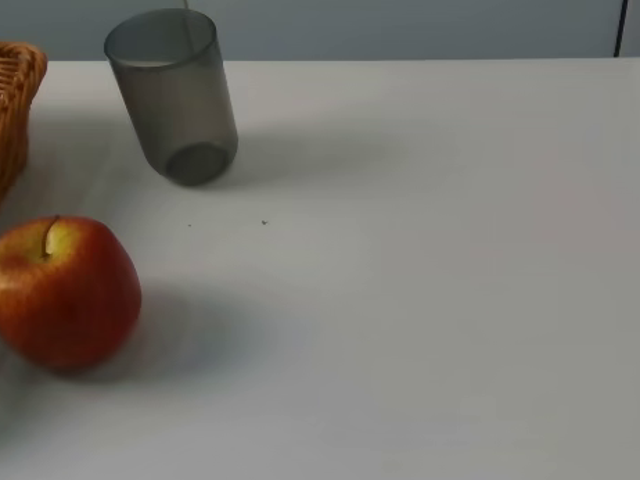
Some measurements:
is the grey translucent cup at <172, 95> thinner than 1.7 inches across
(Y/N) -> N
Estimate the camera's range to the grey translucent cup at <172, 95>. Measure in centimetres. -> The distance from the camera to the grey translucent cup at <172, 95> is 52.2 centimetres.
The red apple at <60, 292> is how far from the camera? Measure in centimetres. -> The camera sees the red apple at <60, 292> at a depth of 42.5 centimetres.
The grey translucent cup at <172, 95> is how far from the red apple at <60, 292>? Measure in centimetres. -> The red apple at <60, 292> and the grey translucent cup at <172, 95> are 15.9 centimetres apart.
